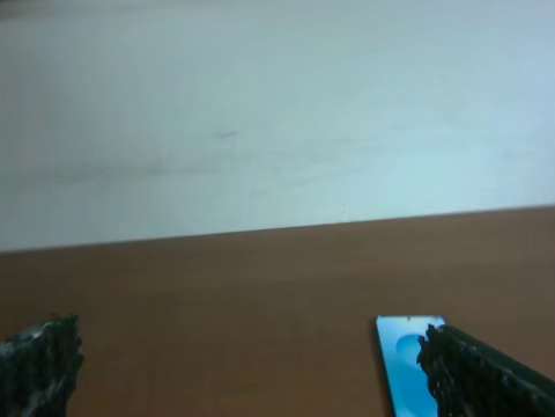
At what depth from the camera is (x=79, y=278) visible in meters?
0.553

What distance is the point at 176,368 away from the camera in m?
0.390

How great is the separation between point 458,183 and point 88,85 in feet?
1.980

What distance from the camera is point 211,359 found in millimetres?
398

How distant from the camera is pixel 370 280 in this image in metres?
0.503

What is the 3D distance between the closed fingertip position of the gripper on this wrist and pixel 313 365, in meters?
0.319

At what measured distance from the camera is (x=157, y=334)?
0.437 meters

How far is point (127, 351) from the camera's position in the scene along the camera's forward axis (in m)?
0.415

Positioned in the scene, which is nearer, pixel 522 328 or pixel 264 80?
pixel 522 328

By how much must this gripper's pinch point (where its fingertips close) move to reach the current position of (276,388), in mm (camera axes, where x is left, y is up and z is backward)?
(-5, -140, -267)

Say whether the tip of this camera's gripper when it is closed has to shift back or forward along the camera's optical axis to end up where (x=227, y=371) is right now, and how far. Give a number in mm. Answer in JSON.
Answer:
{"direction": "forward", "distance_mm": 290}

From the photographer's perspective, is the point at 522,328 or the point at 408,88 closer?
the point at 522,328

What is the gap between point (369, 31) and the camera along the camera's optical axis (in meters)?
0.527

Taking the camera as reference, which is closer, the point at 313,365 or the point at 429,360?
the point at 429,360

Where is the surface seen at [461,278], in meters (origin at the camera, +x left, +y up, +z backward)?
(-0.238, -0.091, -0.496)

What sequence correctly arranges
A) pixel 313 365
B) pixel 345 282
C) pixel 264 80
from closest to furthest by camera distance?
pixel 313 365
pixel 345 282
pixel 264 80

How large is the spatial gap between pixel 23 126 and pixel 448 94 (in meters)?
0.648

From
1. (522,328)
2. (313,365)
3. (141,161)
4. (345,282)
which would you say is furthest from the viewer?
(141,161)

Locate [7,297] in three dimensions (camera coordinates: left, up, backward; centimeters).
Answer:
(39.1, -12.8, -52.0)

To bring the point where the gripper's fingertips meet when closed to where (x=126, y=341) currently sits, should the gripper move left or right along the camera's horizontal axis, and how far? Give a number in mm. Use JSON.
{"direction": "left", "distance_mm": 172}

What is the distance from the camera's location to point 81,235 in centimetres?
64.4

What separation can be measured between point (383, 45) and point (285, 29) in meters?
0.141

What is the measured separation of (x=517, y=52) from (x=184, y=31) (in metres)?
0.474

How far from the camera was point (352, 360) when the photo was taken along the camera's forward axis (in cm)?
38.7

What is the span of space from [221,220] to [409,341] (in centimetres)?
36.2

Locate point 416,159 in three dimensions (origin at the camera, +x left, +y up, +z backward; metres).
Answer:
(-0.223, 0.079, -0.614)

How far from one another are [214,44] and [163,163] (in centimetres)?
19.9
